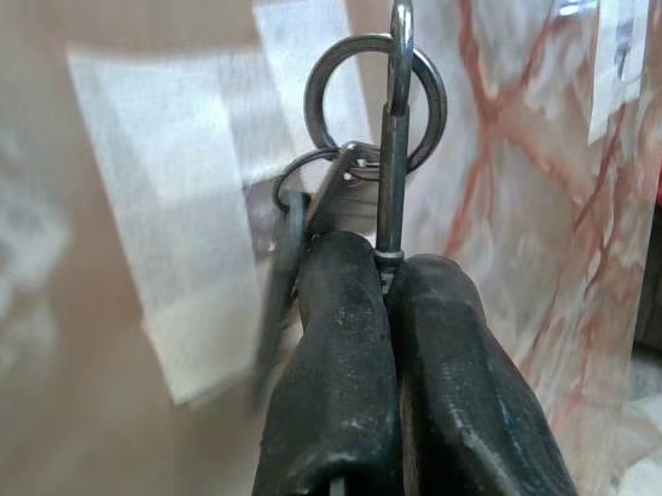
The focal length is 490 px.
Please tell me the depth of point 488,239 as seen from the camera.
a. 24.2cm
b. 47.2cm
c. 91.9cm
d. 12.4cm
a
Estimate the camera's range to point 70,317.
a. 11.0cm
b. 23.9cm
a
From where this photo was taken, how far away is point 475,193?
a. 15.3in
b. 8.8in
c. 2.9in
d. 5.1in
b
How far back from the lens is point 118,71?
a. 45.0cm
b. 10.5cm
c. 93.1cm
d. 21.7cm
b
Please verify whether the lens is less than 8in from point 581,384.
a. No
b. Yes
a
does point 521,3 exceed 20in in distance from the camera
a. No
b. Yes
a
